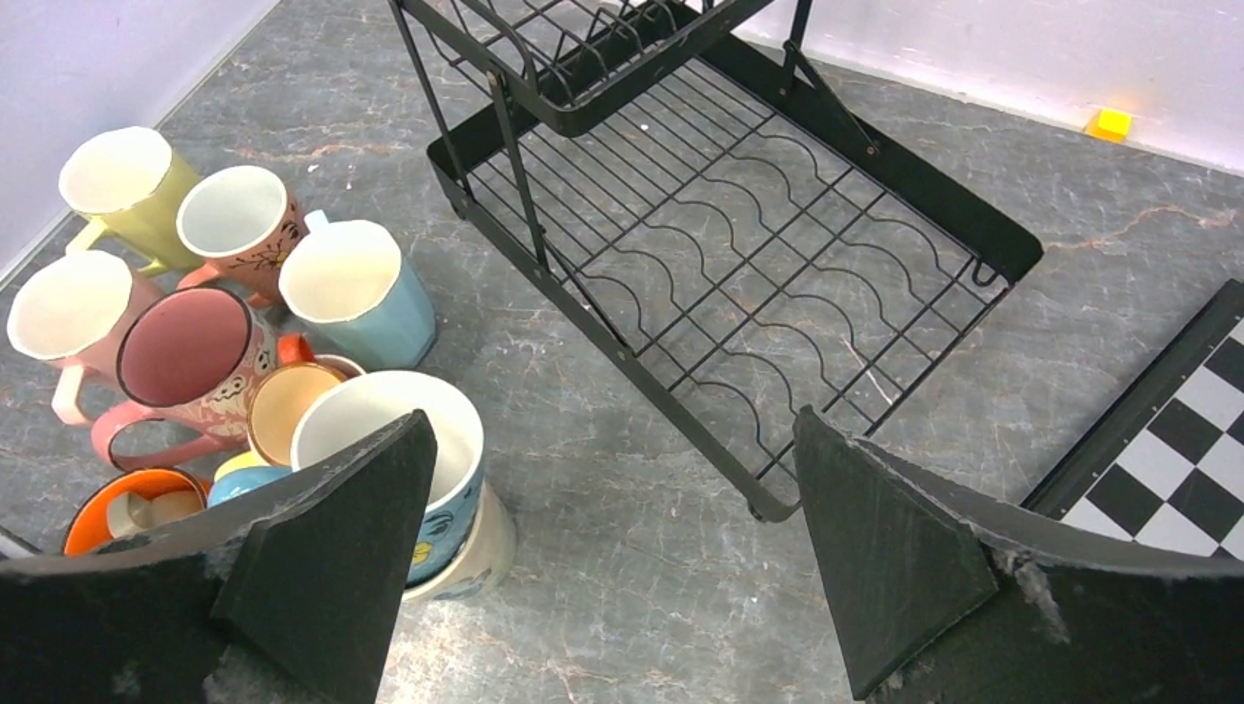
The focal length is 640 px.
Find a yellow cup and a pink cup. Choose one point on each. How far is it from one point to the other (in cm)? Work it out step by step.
Yellow cup: at (126, 179), depth ≈ 47.2 cm
Pink cup: at (195, 358), depth ≈ 40.2 cm
Gap across the image ≈ 16.7 cm
Depth gap = 47.2 − 40.2 = 7.0 cm
Straight-line distance = √(gap across the image² + depth gap²) = √(16.7² + 7.0²) = 18.1 cm
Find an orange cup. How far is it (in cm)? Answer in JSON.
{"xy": [153, 483], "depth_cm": 40.9}
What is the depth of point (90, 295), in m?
0.43
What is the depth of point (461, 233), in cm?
57.1
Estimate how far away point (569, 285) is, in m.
0.53
